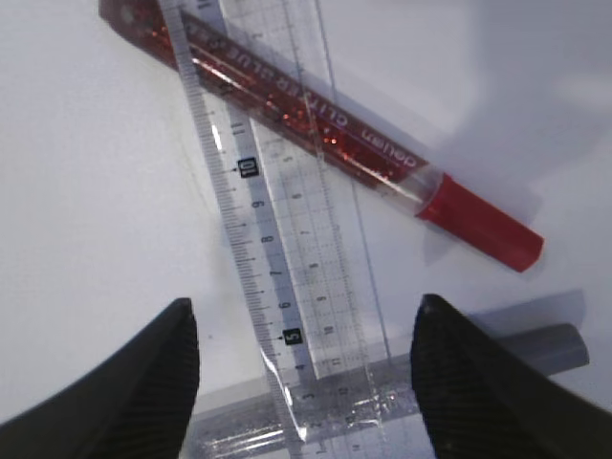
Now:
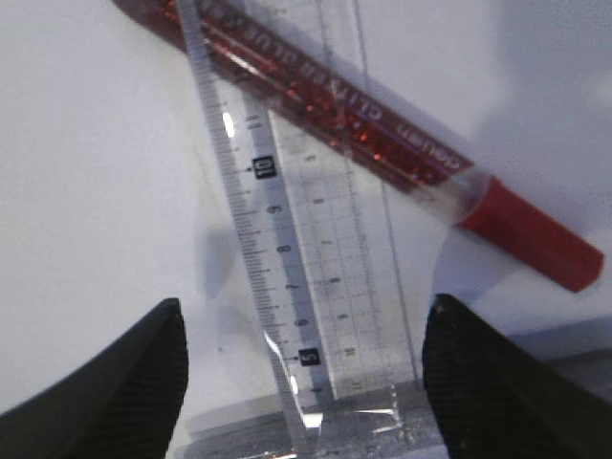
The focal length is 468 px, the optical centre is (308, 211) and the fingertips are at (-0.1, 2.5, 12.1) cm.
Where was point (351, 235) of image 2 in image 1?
[326, 226]
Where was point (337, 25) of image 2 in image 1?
[306, 47]
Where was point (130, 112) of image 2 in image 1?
[124, 122]
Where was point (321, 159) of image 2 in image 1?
[298, 160]
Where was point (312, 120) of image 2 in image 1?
[288, 126]
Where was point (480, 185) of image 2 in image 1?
[434, 180]
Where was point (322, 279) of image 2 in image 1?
[302, 265]
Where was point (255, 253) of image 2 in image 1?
[242, 244]
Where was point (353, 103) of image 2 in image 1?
[323, 112]
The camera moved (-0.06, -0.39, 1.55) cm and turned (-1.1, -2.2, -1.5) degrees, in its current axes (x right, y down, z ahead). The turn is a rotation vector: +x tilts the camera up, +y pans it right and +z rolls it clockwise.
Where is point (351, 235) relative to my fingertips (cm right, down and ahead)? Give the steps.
Same point in image 1: (326, 226)
Lens distortion: small
Corrected for the turn = (326, 226) rotated by (1.1, 2.2, 1.5) degrees = (344, 218)
Shift in y = 218 - 235 = -17 px
Pixels from centre = 218 - 211 = 7 px
Depth = (focal length × move down - pixels from centre × move ahead) / shift = (468 × (-0.39) - 7 × 1.55) / (-17) = (-182.52 - 10.85) / (-17) = -193.37 / (-17) = 11.4 cm
Right of the camera = (x - centre x) × depth / focal length = (351 - 308) × 11.4 / 468 = 1.0 cm
Down from the camera = (y - centre y) × depth / focal length = (235 - 211) × 11.4 / 468 = 0.6 cm
Offset = (right, down, depth) - fingertips = (1.0, 0.6, 11.4) - (-0.1, 2.5, 12.1) = (1.1, -1.9, -0.7) cm
Between the fingers? no
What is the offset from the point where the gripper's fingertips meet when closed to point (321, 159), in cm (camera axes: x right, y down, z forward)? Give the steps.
Same point in image 1: (298, 160)
Lens distortion: small
Corrected for the turn = (298, 160) rotated by (1.1, 2.2, 1.5) degrees = (317, 151)
Shift in y = 151 - 159 = -8 px, too small to triangulate
Depth ≈ 10.5 cm
Right of the camera = (x - centre x) × depth / focal length = (321 - 308) × 10.5 / 468 = 0.3 cm
Down from the camera = (y - centre y) × depth / focal length = (159 - 211) × 10.5 / 468 = -1.2 cm
Offset = (right, down, depth) - fingertips = (0.3, -1.2, 10.5) - (-0.1, 2.5, 12.1) = (0.4, -3.7, -1.6) cm
Between the fingers? no
